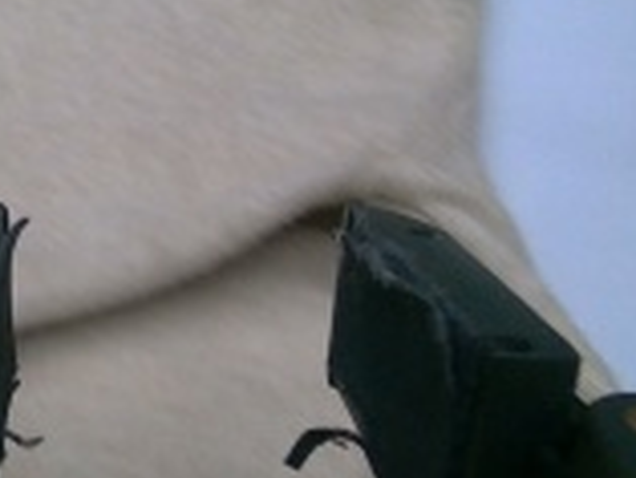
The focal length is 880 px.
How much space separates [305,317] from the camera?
176mm

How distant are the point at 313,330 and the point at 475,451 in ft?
0.317

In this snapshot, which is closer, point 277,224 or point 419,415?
point 419,415

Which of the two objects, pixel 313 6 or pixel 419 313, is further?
pixel 313 6

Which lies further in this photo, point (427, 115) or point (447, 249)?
point (427, 115)

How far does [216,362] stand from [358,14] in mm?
129

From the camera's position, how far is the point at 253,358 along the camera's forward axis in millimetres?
166

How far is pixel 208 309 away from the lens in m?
0.171

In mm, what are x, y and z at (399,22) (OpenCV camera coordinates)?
(21, -60, 255)

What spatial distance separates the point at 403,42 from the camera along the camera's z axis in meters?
0.249

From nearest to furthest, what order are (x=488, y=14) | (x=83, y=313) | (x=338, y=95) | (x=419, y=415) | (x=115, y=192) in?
(x=419, y=415), (x=83, y=313), (x=115, y=192), (x=338, y=95), (x=488, y=14)

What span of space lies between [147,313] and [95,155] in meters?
0.047

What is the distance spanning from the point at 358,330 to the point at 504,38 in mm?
186

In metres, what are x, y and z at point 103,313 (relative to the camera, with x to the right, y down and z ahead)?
(-0.041, 0.014, 0.164)

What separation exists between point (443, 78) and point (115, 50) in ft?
0.278

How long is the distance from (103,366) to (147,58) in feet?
0.332

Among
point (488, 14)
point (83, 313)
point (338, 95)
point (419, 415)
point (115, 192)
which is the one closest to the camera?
point (419, 415)

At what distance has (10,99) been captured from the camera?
208mm

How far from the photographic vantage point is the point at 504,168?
8.88 inches

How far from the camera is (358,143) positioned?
21.4 centimetres

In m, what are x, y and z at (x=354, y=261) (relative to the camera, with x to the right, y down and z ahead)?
(0.003, 0.002, 0.099)

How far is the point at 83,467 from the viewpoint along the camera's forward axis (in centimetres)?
14.0

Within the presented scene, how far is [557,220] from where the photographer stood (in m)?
0.215
